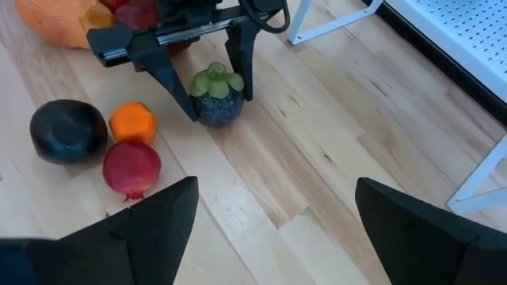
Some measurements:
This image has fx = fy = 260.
Vertically in the image, from the red pomegranate-like fruit at <132, 165> to the orange fruit at <132, 121>: up or down?
Up.
Is the red pomegranate-like fruit at <132, 165> narrow enough to fit between fingers that open to 30 millimetres?
No.
State which way the red pomegranate-like fruit at <132, 165> must move sideways for it to be horizontally centred in the photo.
Right.
Give the horizontal direction the near-black ball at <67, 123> has to move in to be centred in the image.
Right.
Should the orange fruit at <132, 121> be slid right or left to be centred horizontally, assuming the camera doesn't move?
Right.
